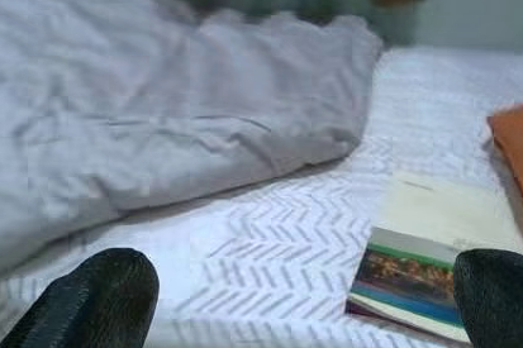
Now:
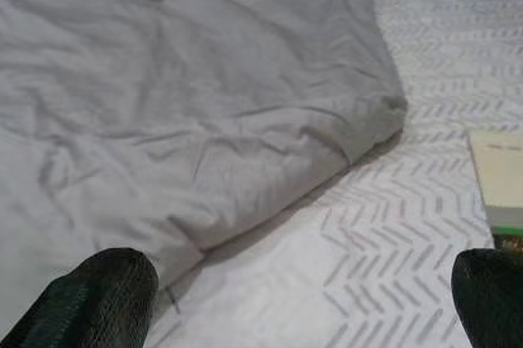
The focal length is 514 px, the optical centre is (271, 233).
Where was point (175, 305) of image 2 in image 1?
[83, 246]
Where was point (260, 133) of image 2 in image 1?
[198, 131]
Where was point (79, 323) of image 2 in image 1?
on the gripper
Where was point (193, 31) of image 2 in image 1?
[209, 53]
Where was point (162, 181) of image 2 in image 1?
[108, 154]
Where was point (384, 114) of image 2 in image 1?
[319, 139]
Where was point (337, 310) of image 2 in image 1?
[206, 276]
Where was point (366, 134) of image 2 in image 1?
[297, 152]
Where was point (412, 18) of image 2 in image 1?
[407, 74]
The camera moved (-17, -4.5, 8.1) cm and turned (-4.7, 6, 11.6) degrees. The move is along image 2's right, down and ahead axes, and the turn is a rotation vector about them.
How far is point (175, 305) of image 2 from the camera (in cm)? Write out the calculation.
In image 1: (83, 246)
Lens distortion: small
Without the rotation = (83, 246) rotated by (4.7, -6, -11.6) degrees = (23, 248)
Disparity in x = 23 - 175 = -152 px
Pixels from centre = 23 - 271 = -248 px
Depth = (focal length · move right - pixels from centre · move ahead) / disparity = (514 · (-17) - (-248) · 8.1) / (-152) = (-8738 - (-2008.8)) / (-152) = -6729.2 / (-152) = 44.3 cm
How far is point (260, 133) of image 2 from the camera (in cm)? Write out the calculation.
In image 1: (198, 131)
Lens distortion: small
Without the rotation = (198, 131) rotated by (4.7, -6, -11.6) degrees = (116, 107)
Disparity in x = 116 - 260 = -144 px
Pixels from centre = 116 - 271 = -155 px
Depth = (focal length · move right - pixels from centre · move ahead) / disparity = (514 · (-17) - (-155) · 8.1) / (-144) = (-8738 - (-1255.5)) / (-144) = -7482.5 / (-144) = 52.0 cm
